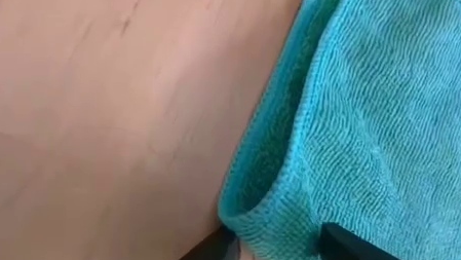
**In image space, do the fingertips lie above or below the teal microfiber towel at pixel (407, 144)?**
The fingertips appear below the teal microfiber towel at pixel (407, 144) in the photo.

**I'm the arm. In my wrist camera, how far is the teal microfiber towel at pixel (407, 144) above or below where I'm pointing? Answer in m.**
Go 0.020 metres up.

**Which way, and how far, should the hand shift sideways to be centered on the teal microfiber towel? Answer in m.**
Roughly 0.057 metres to the right for the teal microfiber towel.

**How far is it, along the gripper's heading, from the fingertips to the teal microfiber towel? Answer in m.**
About 0.042 metres, forward only.

